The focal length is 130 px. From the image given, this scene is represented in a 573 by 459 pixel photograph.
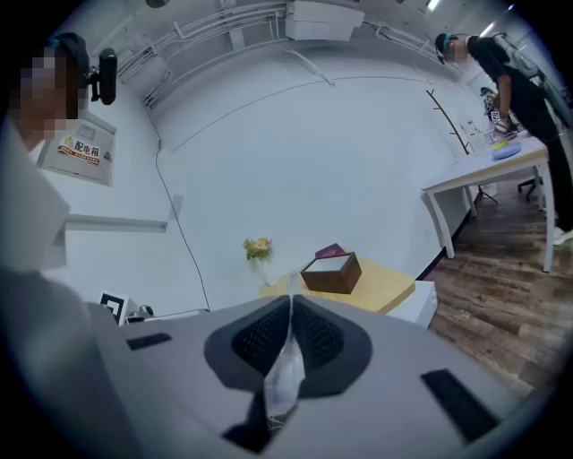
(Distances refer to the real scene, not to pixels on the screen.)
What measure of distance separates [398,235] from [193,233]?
1.544 m

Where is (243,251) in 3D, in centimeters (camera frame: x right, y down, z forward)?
(-30.7, 15.6, 87.9)

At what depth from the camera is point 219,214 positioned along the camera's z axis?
89.6 centimetres

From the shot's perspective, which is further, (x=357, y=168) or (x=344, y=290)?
(x=357, y=168)

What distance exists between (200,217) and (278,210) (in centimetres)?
58.6

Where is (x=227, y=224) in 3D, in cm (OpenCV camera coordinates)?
(-42.2, -2.7, 89.1)

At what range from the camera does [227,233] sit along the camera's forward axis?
0.889 metres

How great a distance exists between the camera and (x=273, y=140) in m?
0.903

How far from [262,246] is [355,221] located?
2.093 ft

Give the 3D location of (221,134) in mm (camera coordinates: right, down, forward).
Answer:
(-554, -780, 918)

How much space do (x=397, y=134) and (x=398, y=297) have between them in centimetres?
138.8

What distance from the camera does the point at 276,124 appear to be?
0.907 metres

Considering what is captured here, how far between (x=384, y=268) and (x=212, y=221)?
102.7 centimetres

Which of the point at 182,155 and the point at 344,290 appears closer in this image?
the point at 344,290

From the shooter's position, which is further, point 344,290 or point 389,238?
point 389,238

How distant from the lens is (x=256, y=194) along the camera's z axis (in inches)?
35.16

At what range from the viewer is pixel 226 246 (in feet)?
2.904

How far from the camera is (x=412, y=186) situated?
33.77 inches

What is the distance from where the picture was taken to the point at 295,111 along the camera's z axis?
90.7cm

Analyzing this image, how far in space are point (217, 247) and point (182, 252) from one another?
28.5 centimetres

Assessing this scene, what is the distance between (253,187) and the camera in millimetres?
895
